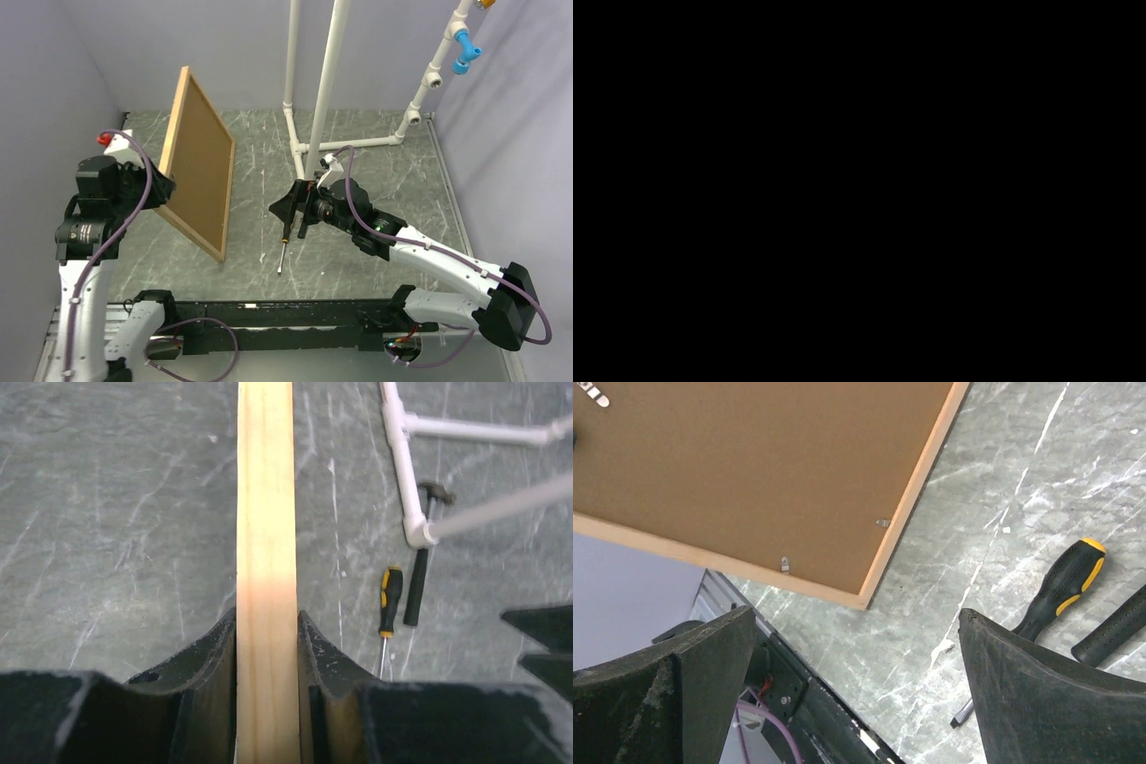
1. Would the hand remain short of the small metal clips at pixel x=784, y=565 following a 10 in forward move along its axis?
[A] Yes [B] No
[B]
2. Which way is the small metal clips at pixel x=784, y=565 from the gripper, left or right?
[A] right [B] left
[B]
